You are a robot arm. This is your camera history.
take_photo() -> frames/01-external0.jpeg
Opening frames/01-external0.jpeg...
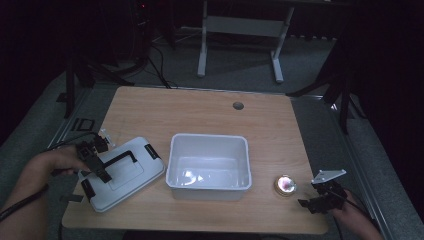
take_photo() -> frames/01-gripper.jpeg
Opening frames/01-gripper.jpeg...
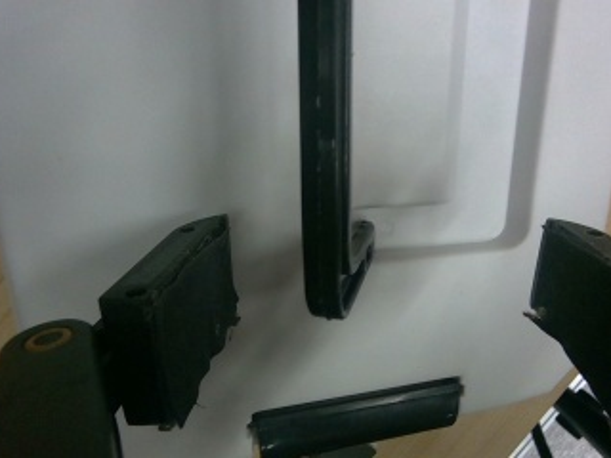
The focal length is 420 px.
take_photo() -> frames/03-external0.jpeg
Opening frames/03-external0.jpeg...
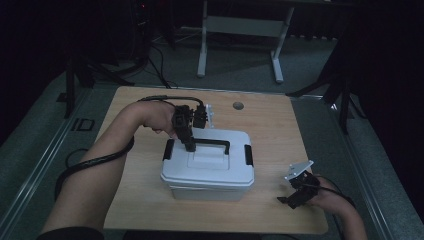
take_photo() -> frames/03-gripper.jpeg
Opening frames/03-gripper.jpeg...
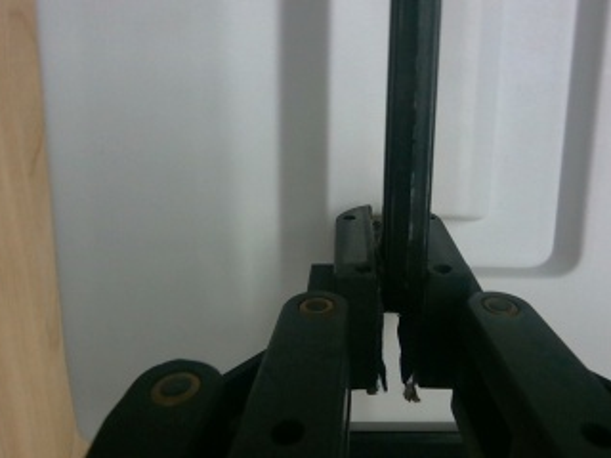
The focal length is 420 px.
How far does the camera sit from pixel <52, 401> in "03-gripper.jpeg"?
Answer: approx. 31.1 cm
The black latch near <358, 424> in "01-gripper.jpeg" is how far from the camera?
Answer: approx. 12.6 cm
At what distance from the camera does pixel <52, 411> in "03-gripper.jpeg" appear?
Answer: approx. 31.2 cm
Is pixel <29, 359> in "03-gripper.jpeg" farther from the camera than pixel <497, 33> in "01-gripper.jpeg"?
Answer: yes
